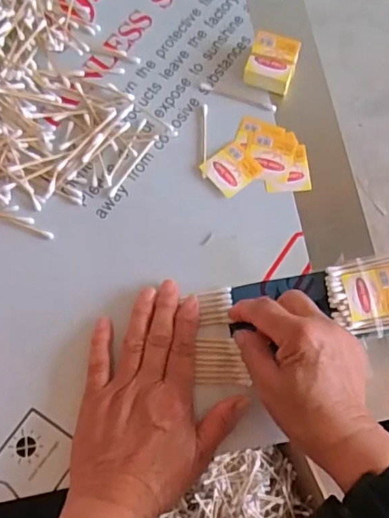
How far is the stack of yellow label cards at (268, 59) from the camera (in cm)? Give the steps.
Edge pixels: (280, 35), (263, 89)
Physical size: about 5.2 cm
Size in the image = sqrt((280 - 263)^2 + (89 - 35)^2) = 57 px
Focal length: about 530 px
Distance from the camera = focal length * physical size / size in the image = 530 * 5.2 / 57 = 48.4 cm
